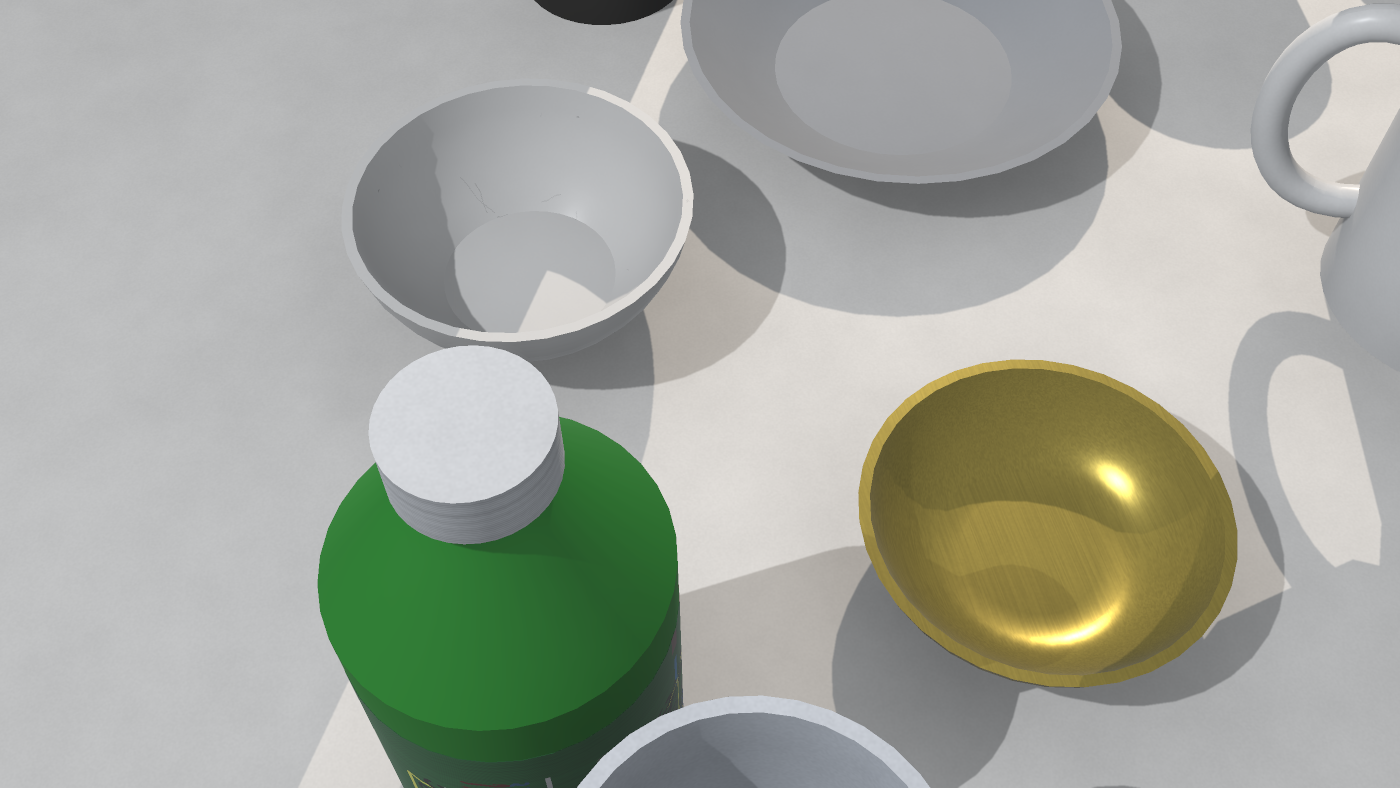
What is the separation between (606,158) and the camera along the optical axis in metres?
0.442

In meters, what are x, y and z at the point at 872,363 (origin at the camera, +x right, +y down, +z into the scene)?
(0.051, -0.009, 0.422)

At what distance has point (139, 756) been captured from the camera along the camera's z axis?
0.355m

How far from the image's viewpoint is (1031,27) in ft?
1.605

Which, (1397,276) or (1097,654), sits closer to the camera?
(1097,654)

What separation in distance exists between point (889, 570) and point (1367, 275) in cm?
17.2

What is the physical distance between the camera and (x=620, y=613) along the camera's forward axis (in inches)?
9.89

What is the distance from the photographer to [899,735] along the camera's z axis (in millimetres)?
357

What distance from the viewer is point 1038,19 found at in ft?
1.603

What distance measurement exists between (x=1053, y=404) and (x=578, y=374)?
0.135 m

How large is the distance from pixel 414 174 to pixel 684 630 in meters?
0.163

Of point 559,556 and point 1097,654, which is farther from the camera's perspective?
point 1097,654

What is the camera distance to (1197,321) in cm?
43.0

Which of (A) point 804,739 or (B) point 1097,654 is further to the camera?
(B) point 1097,654

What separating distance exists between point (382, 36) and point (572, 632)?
31.8cm

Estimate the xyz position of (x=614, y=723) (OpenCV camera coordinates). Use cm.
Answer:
(-1.6, 6.1, 26.5)

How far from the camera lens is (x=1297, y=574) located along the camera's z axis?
382mm
